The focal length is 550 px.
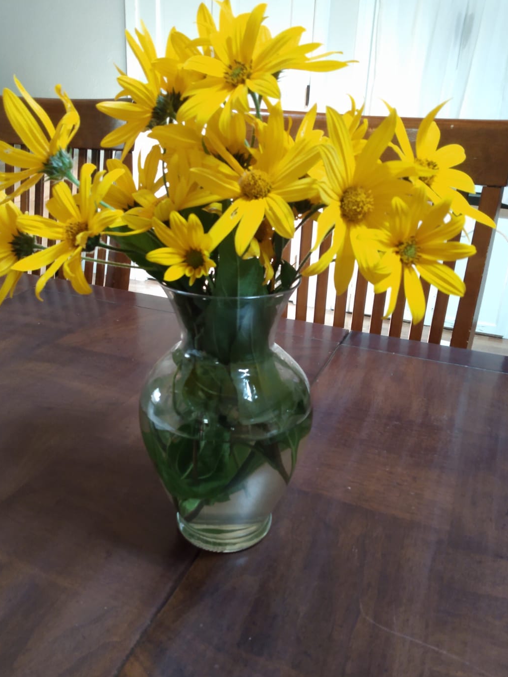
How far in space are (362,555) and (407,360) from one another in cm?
37

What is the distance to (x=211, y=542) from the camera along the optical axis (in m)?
0.42

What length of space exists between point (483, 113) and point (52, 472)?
7.15 ft

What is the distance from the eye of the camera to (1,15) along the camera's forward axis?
2.69m

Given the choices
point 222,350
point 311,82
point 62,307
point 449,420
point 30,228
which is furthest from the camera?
point 311,82

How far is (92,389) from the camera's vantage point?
0.64m

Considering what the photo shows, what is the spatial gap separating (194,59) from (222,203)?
84 millimetres

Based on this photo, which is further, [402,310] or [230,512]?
[402,310]

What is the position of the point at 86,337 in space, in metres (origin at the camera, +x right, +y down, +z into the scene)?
(-0.24, 0.00, 0.77)

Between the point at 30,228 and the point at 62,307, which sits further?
the point at 62,307

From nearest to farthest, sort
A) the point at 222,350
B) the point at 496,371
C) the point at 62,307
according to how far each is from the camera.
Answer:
1. the point at 222,350
2. the point at 496,371
3. the point at 62,307

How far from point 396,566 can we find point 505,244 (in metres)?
2.14

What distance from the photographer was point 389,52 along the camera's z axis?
2161 millimetres

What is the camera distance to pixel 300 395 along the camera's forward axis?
0.41 metres

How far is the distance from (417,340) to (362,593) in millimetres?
510

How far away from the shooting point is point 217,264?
13.6 inches

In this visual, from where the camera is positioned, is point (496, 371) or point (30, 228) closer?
point (30, 228)

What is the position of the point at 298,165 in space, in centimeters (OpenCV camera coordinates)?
(2, -9, 29)

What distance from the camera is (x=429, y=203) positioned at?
1.14 feet

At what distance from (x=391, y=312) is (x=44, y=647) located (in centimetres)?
30

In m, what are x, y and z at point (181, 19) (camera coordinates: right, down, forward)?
(-0.31, -1.36, 2.37)

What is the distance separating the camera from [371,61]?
2195 millimetres

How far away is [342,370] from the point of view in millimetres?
714
